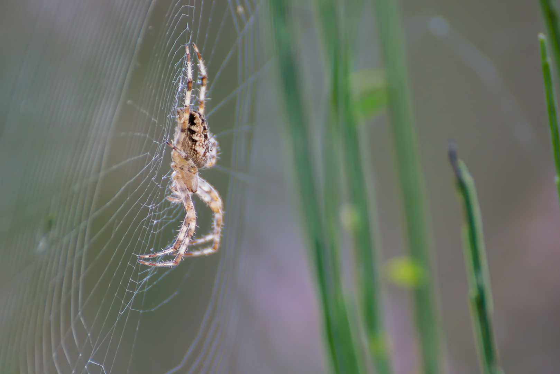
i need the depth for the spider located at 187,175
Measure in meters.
~0.073 m
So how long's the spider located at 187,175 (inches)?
~1.1 in
